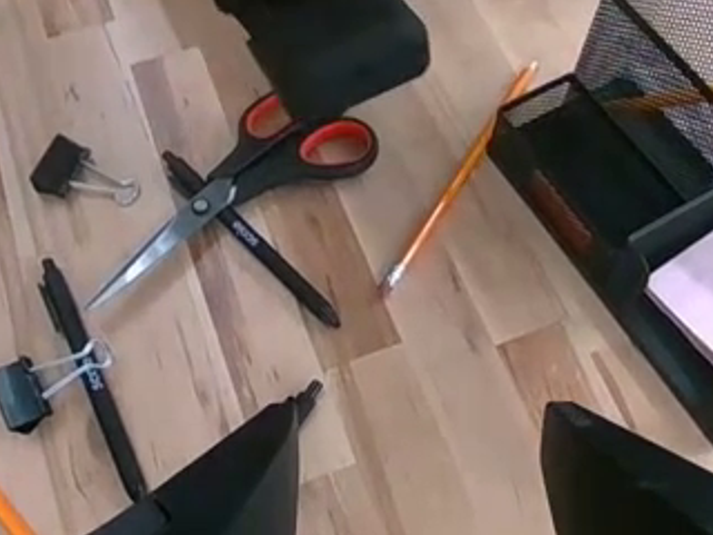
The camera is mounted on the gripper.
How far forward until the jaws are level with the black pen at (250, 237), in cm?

28 cm

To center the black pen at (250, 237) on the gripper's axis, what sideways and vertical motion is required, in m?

0.07 m left / 0.04 m down

